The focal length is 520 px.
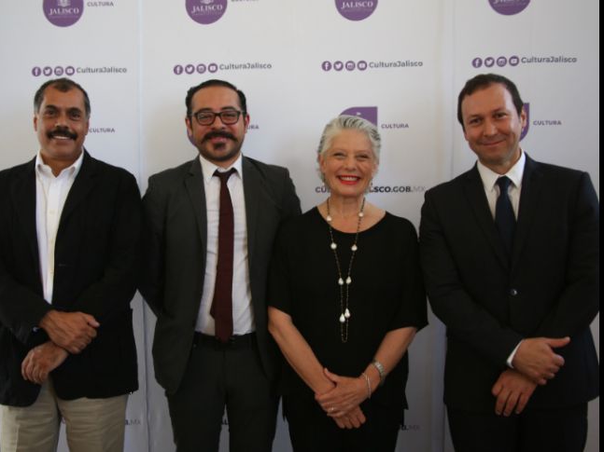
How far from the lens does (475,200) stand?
2.08m

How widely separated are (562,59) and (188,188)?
2.15 meters

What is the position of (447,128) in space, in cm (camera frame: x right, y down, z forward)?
(81, -55, 289)

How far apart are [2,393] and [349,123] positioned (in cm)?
185

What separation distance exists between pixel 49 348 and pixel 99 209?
0.61 meters

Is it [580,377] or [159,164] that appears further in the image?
[159,164]

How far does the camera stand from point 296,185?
9.70ft

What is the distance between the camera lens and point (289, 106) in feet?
9.63

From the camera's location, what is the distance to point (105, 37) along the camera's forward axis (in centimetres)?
299

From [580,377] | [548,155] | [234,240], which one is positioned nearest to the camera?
[580,377]

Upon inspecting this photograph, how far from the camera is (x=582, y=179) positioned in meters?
2.01

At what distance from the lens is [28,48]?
302cm

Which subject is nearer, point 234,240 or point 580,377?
point 580,377

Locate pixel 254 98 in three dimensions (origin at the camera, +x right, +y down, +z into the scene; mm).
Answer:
(-272, -730, 2943)

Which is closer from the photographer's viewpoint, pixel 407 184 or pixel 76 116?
pixel 76 116

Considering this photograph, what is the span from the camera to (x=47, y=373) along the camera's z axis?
6.91ft

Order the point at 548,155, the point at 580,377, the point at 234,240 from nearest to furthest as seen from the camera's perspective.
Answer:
the point at 580,377 < the point at 234,240 < the point at 548,155

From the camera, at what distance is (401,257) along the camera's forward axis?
2.08 metres

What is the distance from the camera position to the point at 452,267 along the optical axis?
205 centimetres

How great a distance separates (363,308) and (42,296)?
4.40 ft

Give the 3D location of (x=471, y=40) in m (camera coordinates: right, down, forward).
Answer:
(0.94, -1.03, 2.88)

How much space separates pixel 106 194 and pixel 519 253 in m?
1.72

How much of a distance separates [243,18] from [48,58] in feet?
3.86
